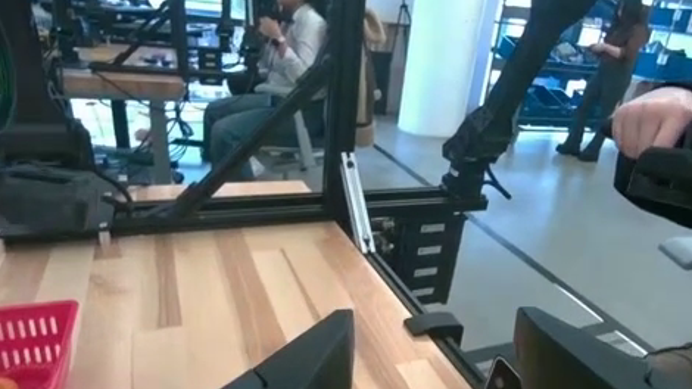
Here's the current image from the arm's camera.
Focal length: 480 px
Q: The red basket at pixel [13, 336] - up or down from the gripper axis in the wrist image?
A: That's a move down.
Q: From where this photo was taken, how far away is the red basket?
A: Approximately 37.5 cm.
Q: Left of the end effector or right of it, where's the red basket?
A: Going by the photo, left.
